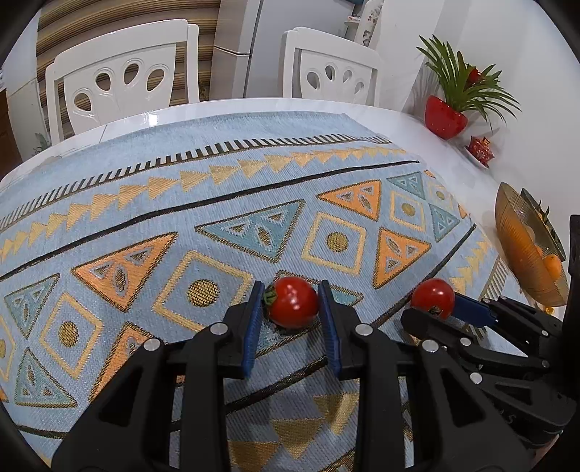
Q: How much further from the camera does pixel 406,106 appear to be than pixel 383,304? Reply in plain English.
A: With pixel 383,304 set to zero depth, pixel 406,106 sits at 45.7 centimetres.
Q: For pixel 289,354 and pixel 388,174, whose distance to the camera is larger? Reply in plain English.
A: In this photo, of pixel 289,354 and pixel 388,174, the more distant one is pixel 388,174.
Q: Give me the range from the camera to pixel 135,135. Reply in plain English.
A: Pixel 135,135 sits 21.5 centimetres from the camera.
